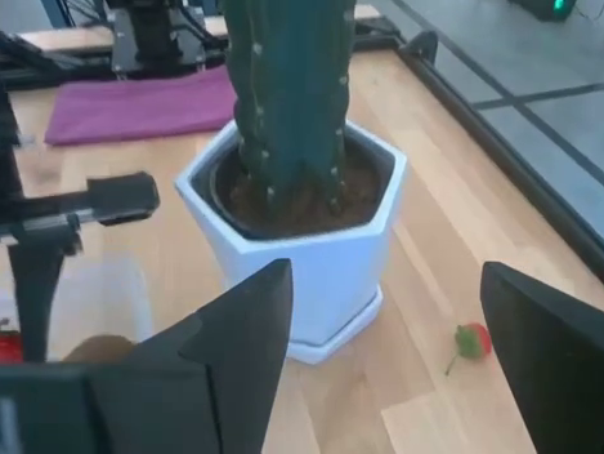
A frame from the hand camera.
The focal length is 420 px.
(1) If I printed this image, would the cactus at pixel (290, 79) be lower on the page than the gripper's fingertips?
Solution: No.
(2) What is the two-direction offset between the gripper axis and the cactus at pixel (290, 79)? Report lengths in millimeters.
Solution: Move the gripper 37 millimeters to the left and 50 millimeters up.
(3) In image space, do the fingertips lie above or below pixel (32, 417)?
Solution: In the photo, the fingertips are above pixel (32, 417).
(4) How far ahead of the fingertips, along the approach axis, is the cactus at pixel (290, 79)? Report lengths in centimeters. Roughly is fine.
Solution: Roughly 11 centimeters ahead of the tips.
